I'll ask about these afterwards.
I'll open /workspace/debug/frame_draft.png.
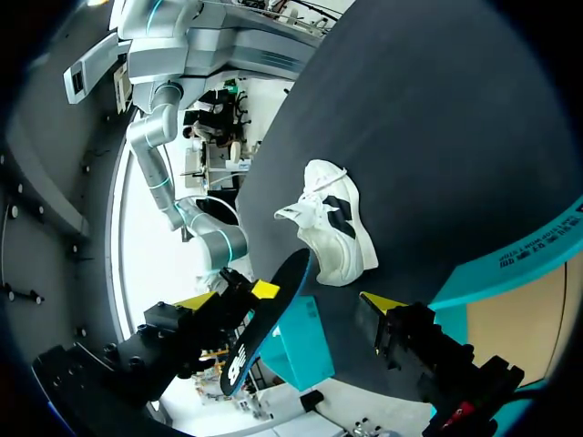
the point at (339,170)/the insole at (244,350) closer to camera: insole at (244,350)
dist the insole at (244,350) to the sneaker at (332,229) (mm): 248
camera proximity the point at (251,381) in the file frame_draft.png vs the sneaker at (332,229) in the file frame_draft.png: sneaker at (332,229) in the file frame_draft.png
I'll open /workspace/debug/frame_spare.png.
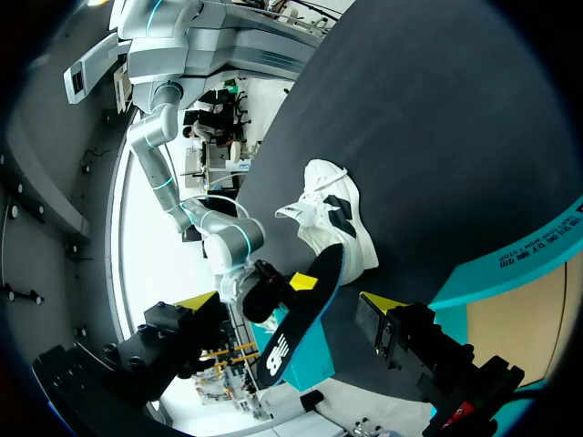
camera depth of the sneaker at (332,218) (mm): 356
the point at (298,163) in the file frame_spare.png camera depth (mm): 569
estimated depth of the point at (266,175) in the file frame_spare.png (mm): 784
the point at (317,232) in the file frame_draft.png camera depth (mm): 356
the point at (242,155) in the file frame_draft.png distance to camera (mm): 3039
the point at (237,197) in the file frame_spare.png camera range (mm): 1203
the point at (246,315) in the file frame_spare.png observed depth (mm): 322
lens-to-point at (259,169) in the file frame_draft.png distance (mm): 854
